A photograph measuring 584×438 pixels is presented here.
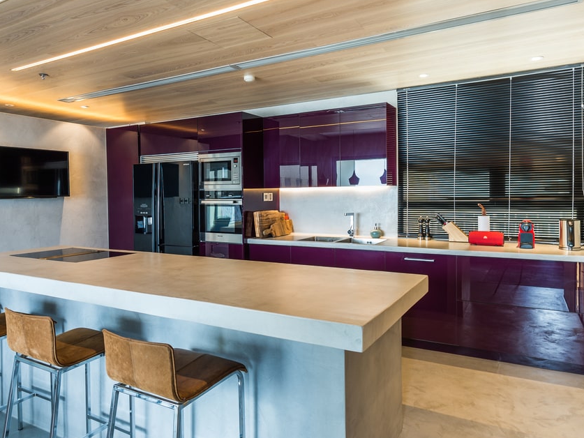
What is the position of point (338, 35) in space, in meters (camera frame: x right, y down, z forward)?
(0.29, -1.16, 2.70)

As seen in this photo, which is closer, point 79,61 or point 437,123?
point 79,61

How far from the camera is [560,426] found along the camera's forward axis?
2582mm

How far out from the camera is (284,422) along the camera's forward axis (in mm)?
1851

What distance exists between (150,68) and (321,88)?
160 cm

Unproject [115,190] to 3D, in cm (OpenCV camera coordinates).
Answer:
(-244, -40, 581)

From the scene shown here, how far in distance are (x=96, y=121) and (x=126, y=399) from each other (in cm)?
441

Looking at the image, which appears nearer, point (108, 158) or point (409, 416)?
point (409, 416)

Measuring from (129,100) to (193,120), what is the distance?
874 mm

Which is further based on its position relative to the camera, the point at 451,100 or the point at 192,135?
the point at 192,135

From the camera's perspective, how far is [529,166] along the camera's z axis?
3.78 m

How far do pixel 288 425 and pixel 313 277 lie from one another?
69 cm

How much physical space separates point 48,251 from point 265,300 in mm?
2402

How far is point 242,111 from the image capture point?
4973 mm

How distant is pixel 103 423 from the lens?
2.29 m

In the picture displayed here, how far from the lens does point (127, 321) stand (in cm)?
232

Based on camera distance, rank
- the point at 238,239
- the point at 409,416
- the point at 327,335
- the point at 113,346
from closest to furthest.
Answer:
the point at 327,335 → the point at 113,346 → the point at 409,416 → the point at 238,239

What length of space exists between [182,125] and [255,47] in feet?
8.48

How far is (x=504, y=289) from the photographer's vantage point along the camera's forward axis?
11.2 ft

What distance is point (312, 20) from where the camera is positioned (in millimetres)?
2431

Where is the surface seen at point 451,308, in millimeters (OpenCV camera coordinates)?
(1327, 748, 3634)

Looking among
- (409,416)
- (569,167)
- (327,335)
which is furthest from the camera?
(569,167)

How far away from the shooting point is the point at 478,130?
156 inches
